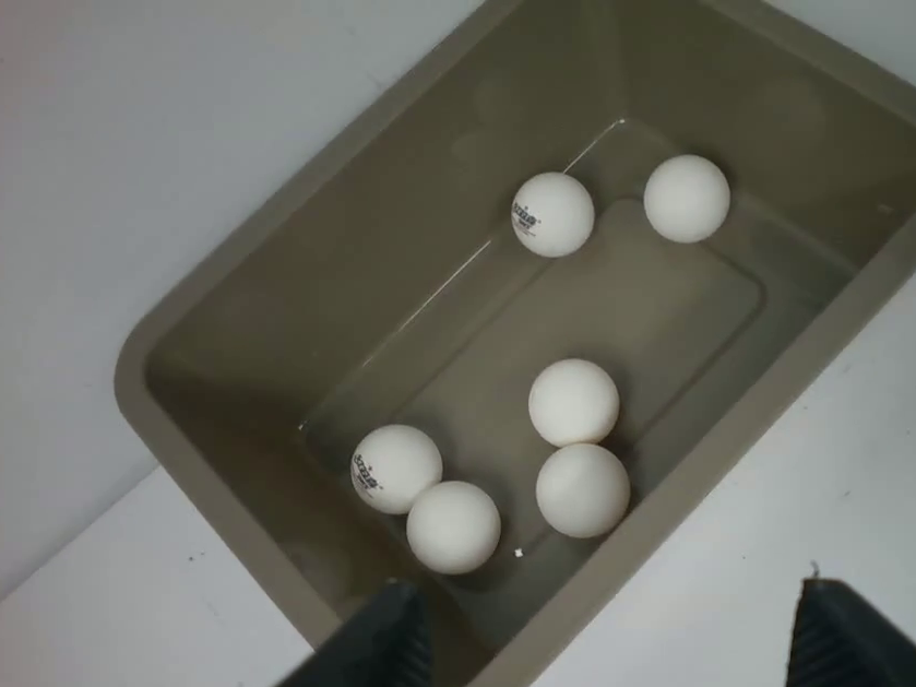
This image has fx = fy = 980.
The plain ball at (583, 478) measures 3.9 centimeters across.
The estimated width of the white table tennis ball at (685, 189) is 4.0 centimeters.
